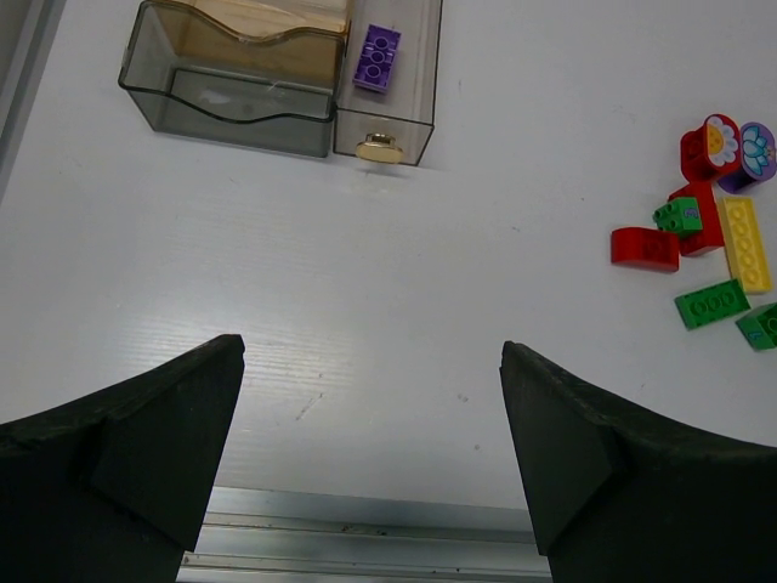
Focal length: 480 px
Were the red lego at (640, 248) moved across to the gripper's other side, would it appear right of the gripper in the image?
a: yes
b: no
b
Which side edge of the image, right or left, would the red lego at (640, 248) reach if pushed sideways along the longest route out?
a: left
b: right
a
